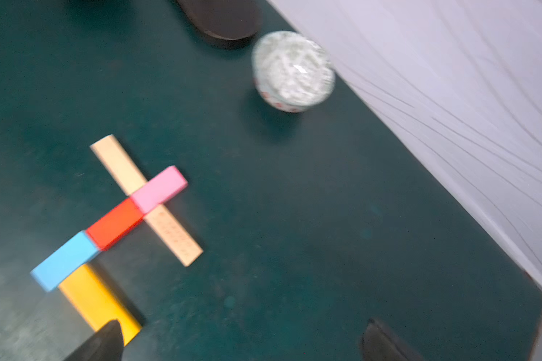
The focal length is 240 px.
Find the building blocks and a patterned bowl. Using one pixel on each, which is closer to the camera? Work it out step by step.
Building blocks: pixel (114, 224), depth ≈ 28.6 cm
Patterned bowl: pixel (293, 70), depth ≈ 37.4 cm
Comparison: 28.6 < 37.4
Answer: building blocks
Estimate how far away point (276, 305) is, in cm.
31.7
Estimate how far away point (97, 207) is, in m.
0.301
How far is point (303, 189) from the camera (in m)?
0.373
